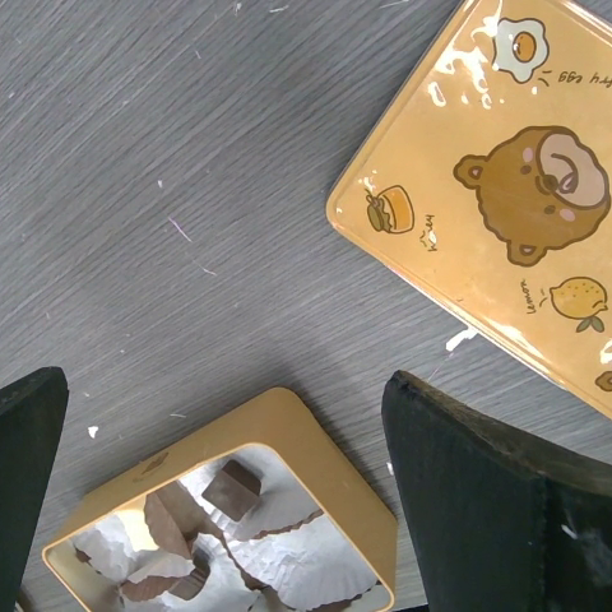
<question>how far ahead along the gripper direction is the bear-print lid at (557, 184)
(in millimeters) Leave out the unit.</question>
<answer>93</answer>
<question>Which side of the fingers is the bear-print lid at (557, 184) on, and how far over? (in millimeters) Leave out the unit. Count right as positive.</question>
<answer>+131</answer>
